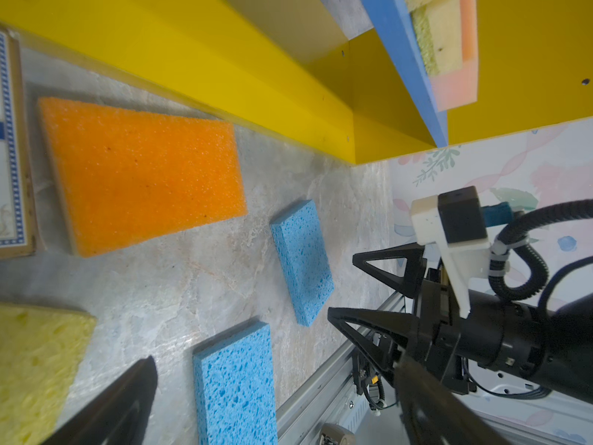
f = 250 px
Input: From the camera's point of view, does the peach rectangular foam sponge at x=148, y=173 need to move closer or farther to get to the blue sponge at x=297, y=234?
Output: Farther
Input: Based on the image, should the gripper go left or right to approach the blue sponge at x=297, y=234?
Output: Right
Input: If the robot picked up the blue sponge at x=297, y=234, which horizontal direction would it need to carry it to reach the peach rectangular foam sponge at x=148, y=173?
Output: Left
